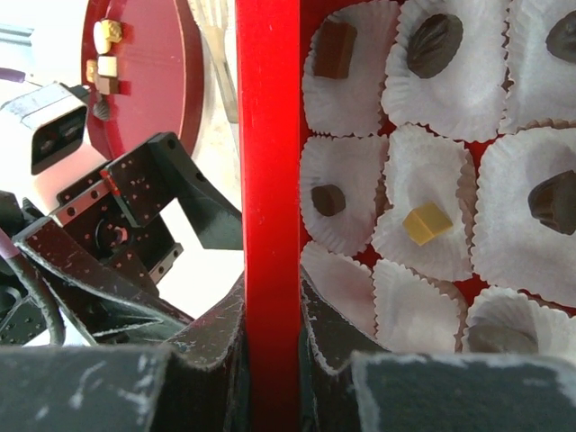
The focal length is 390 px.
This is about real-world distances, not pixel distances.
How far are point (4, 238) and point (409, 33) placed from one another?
0.838 ft

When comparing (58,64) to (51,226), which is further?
(58,64)

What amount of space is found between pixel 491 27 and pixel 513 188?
0.089m

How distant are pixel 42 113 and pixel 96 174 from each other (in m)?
0.060

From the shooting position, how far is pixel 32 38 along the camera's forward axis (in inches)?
32.83

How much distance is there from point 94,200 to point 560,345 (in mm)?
291

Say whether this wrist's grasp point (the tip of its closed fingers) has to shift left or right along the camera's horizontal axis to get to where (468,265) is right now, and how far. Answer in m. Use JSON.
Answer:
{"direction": "right", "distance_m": 0.114}

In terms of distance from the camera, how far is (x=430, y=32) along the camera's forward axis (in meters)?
0.224

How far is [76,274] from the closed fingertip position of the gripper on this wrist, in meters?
0.132

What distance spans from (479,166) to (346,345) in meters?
0.186

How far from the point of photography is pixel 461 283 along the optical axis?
24.1 centimetres

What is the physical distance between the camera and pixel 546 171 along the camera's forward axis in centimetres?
20.3

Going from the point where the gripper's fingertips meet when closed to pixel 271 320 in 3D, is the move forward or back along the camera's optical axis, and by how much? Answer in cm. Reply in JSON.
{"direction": "back", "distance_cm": 6.0}

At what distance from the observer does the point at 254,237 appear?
86mm

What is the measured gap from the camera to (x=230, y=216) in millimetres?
294

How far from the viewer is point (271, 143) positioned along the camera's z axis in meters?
0.082

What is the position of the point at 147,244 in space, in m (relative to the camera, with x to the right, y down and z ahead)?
(-0.108, 0.022, 0.298)

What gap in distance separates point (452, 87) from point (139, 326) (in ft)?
0.776

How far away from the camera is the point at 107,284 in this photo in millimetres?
221

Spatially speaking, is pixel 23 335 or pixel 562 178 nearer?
pixel 562 178

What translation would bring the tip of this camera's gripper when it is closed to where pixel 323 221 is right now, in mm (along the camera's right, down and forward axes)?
(31, -17, 156)

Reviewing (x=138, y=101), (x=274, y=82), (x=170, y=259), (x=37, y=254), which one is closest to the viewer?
(x=274, y=82)

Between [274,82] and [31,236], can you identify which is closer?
[274,82]

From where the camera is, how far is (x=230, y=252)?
41.2 cm

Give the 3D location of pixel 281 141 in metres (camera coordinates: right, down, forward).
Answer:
(-0.001, -0.016, 0.082)

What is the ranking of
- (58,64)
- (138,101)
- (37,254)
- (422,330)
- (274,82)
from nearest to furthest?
1. (274,82)
2. (37,254)
3. (422,330)
4. (138,101)
5. (58,64)

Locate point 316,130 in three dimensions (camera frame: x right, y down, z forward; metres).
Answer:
(0.021, -0.064, 0.289)
